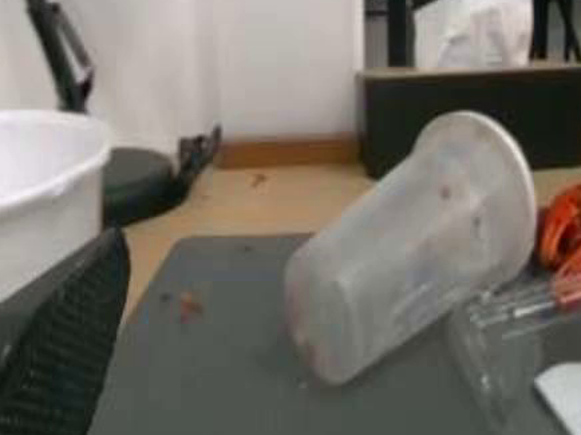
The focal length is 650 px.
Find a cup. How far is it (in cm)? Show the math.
Position in the image: (407, 264)
Endpoints: (307, 358), (521, 153)
Apparent size = √((521 − 307)² + (358 − 153)²) = 296 px
Physical size ≈ 15.6 cm
Depth = focal length × physical size / apparent size = 650 × 15.6 / 296 = 34.3 cm
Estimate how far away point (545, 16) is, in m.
1.947
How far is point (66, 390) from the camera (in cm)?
9.6
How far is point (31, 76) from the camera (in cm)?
73.2
